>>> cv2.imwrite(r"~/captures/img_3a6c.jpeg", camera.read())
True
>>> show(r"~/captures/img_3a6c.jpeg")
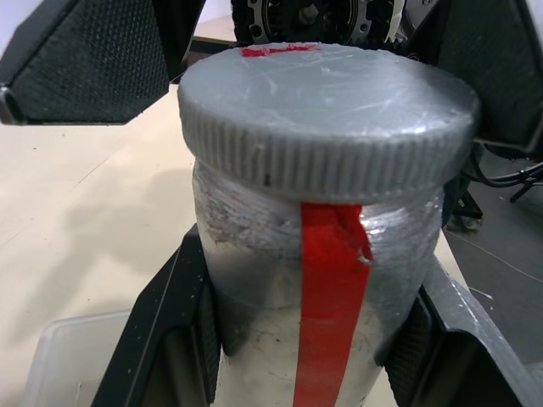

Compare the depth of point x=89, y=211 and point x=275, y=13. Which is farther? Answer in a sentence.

Checking point x=89, y=211 against point x=275, y=13, the farther from the camera turns out to be point x=89, y=211.

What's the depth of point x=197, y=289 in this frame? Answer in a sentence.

From the viewpoint of this photo, point x=197, y=289 is 2.5 inches away.

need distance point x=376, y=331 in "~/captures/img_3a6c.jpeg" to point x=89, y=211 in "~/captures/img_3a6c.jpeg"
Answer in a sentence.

A straight line from point x=376, y=331 in "~/captures/img_3a6c.jpeg" to point x=89, y=211 in "~/captures/img_3a6c.jpeg" would be 12.3 inches long.

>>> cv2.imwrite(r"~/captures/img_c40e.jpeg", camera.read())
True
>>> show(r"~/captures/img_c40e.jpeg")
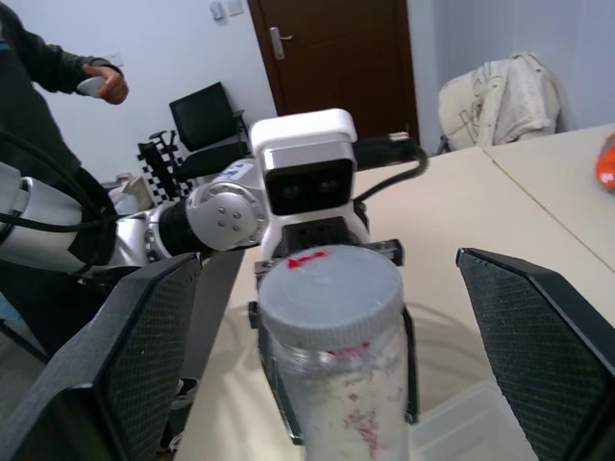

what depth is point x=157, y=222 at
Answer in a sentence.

The distance from the camera to point x=157, y=222 is 12.7 inches.

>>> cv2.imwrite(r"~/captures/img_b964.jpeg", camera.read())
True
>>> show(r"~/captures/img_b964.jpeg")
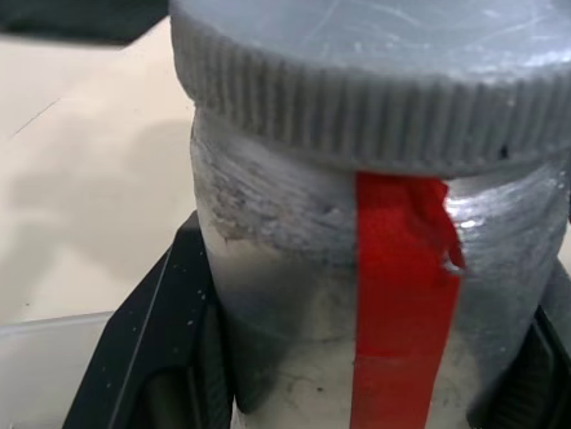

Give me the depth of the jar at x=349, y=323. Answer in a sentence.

In camera coordinates, the jar at x=349, y=323 has a depth of 2.2 inches.

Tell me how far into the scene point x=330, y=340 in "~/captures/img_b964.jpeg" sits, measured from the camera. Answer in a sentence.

The camera sees point x=330, y=340 in "~/captures/img_b964.jpeg" at a depth of 2.3 inches.

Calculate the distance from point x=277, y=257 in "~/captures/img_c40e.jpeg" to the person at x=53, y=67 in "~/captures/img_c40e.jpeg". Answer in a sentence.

Measured point to point, point x=277, y=257 in "~/captures/img_c40e.jpeg" and the person at x=53, y=67 in "~/captures/img_c40e.jpeg" are 38.2 inches apart.

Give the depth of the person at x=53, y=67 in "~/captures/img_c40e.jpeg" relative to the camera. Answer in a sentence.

Seen from the camera, the person at x=53, y=67 in "~/captures/img_c40e.jpeg" lies at a depth of 34.5 inches.

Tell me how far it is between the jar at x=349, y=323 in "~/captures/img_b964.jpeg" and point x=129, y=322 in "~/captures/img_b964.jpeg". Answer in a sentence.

Point x=129, y=322 in "~/captures/img_b964.jpeg" lies at a distance from the jar at x=349, y=323 in "~/captures/img_b964.jpeg" of about 1.1 inches.

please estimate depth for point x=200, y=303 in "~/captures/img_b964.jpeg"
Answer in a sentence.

The distance between the camera and point x=200, y=303 in "~/captures/img_b964.jpeg" comes out to 2.6 inches.

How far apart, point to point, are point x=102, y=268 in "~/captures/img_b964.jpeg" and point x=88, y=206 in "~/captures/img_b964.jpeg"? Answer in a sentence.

The actual distance between point x=102, y=268 in "~/captures/img_b964.jpeg" and point x=88, y=206 in "~/captures/img_b964.jpeg" is close to 2.1 inches.

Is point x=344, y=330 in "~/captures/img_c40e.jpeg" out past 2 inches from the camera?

Yes.

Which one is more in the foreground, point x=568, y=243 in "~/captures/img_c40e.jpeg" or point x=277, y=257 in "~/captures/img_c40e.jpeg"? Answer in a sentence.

Of point x=568, y=243 in "~/captures/img_c40e.jpeg" and point x=277, y=257 in "~/captures/img_c40e.jpeg", the lower depth value goes to point x=277, y=257 in "~/captures/img_c40e.jpeg".

